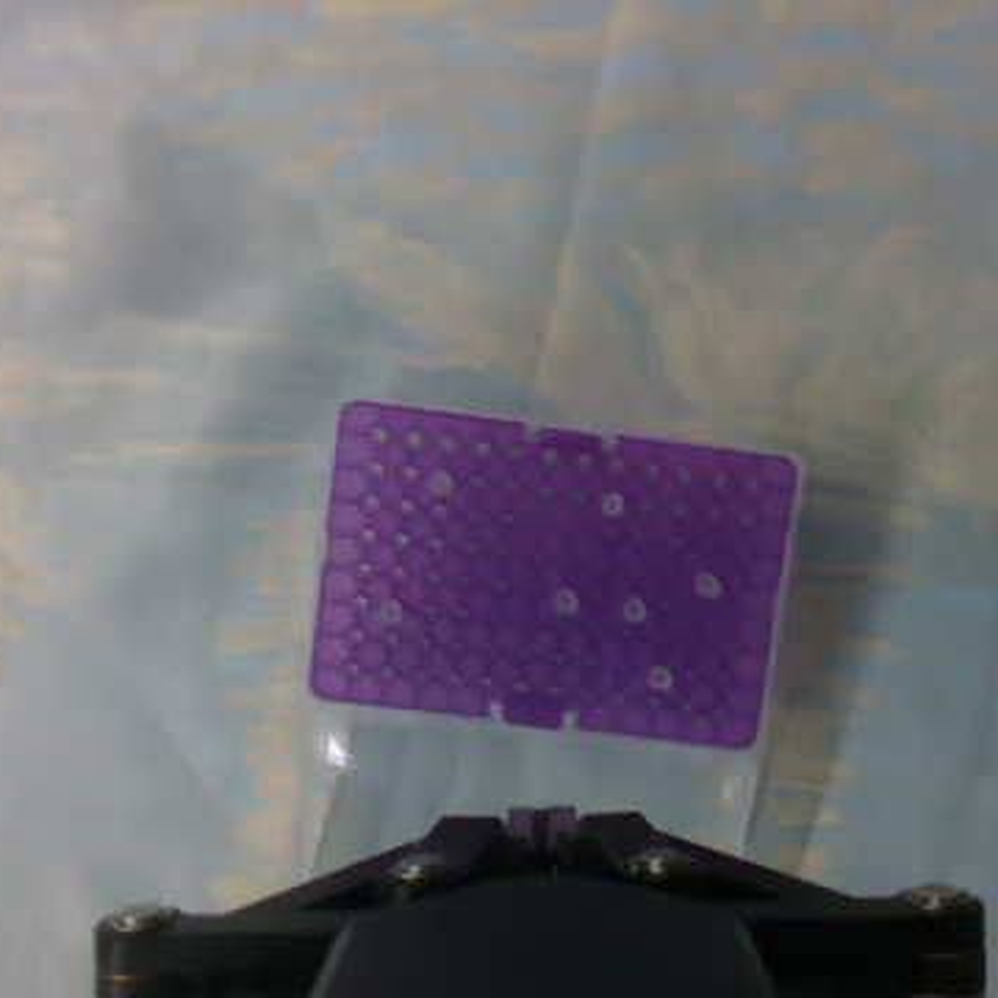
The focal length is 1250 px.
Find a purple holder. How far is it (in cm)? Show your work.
Position in the image: (553, 558)
Endpoints: (326, 549), (780, 607)
Apparent size = √((780 − 326)² + (607 − 549)²) = 458 px
Actual size ≈ 11.9 cm
Distance from the camera = focal length × actual size ÷ apparent size = 1250 × 11.9 ÷ 458 = 32.5 cm
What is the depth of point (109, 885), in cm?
38.3
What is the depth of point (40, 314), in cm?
35.8
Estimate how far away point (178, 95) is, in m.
0.350
